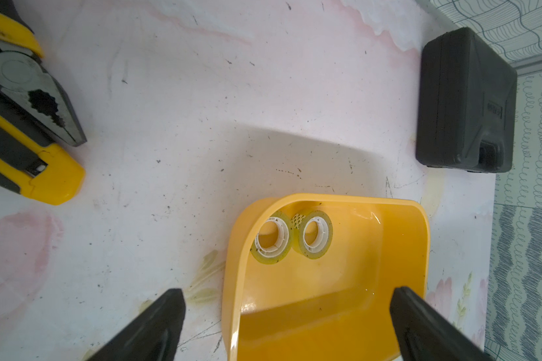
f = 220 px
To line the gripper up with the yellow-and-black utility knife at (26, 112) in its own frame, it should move 15.5 centimeters to the left and 6.0 centimeters up.
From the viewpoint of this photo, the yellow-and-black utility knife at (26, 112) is 13.0 centimeters away.
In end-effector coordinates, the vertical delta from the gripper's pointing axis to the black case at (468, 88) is 5.0 centimeters up.
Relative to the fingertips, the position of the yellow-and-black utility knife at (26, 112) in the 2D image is higher.
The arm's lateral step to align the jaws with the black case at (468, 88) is 25.7 centimeters to the right.
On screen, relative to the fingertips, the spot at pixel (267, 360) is lower.
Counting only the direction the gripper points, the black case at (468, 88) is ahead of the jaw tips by 27.1 centimeters.
